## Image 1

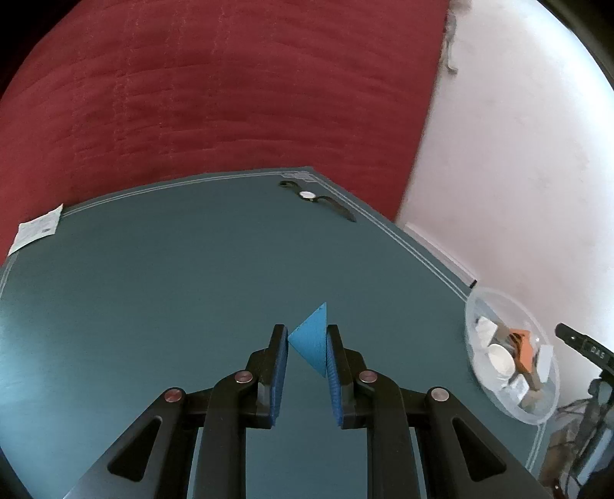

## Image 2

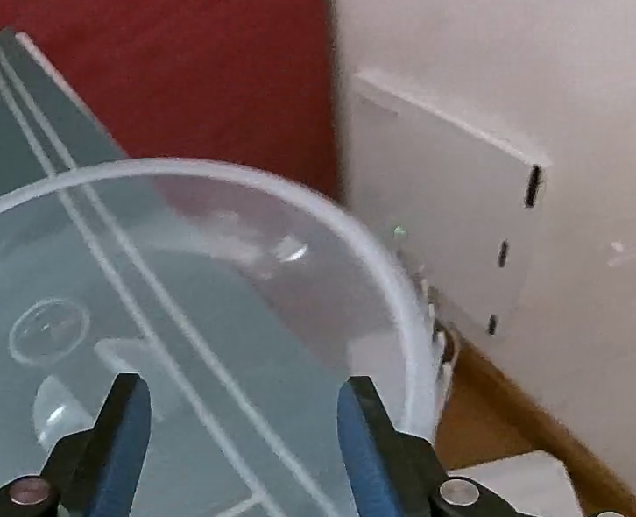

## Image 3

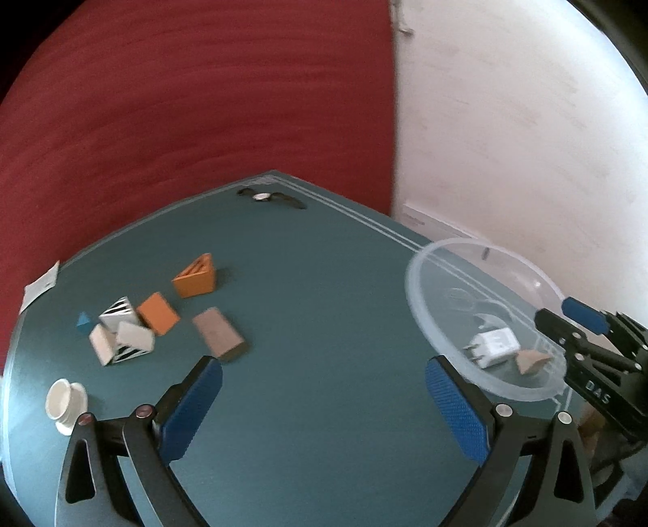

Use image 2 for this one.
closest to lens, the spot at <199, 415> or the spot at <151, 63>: spot at <199, 415>
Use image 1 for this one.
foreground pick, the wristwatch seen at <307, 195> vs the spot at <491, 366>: spot at <491, 366>
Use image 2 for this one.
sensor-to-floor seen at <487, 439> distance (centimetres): 91
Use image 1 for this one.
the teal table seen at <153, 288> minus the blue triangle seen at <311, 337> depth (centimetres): 11
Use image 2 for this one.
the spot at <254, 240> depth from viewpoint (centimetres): 24
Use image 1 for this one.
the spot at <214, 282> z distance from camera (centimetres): 24
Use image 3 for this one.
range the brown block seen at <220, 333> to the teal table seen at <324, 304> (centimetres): 11
